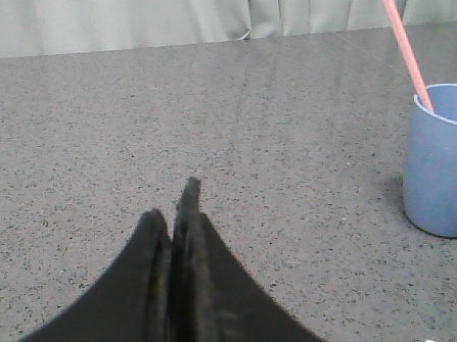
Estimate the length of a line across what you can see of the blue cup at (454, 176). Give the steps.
True span: about 12.1 cm
Edge pixels: (454, 84), (454, 237)
Span in the image = 237 - 84 = 153 px
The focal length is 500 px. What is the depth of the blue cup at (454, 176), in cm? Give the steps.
Depth = focal length * true span / span in the image = 500 * 12.1 / 153 = 39.5 cm
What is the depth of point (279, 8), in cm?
84.6
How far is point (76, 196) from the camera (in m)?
0.46
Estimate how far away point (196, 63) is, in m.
0.76
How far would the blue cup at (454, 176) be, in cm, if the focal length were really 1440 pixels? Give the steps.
Depth = focal length * true span / span in the image = 1440 * 12.1 / 153 = 113.9 cm
